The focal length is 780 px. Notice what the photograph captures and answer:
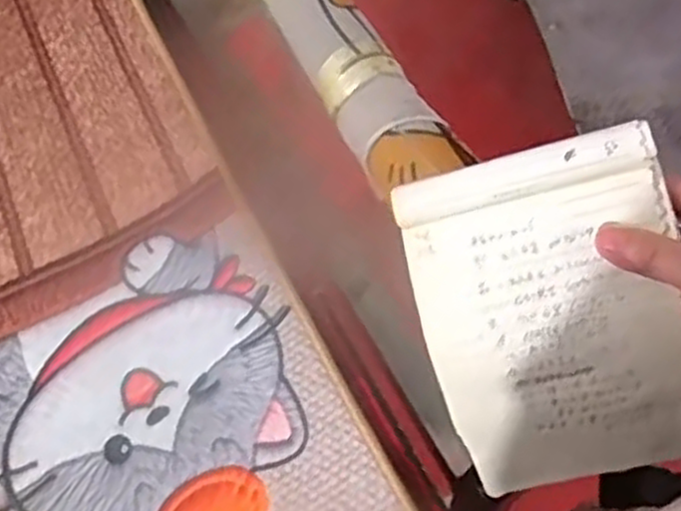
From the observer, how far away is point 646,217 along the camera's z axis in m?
0.391

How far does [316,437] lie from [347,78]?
1.056 ft

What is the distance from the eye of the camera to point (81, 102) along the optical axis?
0.775 metres

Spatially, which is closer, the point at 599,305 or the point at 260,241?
the point at 599,305

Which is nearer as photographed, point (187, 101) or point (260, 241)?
point (260, 241)

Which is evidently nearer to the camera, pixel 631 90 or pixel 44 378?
pixel 44 378

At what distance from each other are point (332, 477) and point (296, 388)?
72mm

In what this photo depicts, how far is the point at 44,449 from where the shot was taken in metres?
0.609

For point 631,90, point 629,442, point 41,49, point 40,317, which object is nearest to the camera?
point 629,442

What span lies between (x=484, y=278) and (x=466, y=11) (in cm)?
155.9

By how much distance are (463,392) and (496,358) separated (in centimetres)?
2.9

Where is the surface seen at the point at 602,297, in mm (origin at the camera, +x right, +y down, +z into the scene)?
(138, 22, 399)

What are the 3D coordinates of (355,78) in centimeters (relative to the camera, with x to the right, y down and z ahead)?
(1.4, -16.0, 69.8)

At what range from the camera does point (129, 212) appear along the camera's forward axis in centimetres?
70.6

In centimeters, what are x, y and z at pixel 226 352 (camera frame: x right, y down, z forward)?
(-8.7, 7.5, 62.0)

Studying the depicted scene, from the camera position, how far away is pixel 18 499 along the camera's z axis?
0.590 m

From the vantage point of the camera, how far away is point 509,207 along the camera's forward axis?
40.8 centimetres

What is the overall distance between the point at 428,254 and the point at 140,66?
0.467 metres

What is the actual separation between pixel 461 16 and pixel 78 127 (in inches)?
50.90

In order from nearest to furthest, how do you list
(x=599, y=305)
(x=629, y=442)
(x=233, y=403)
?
1. (x=599, y=305)
2. (x=629, y=442)
3. (x=233, y=403)

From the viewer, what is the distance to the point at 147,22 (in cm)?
79.6

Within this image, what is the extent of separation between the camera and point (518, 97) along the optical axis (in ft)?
5.813

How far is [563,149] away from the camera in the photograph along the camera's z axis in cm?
39.4
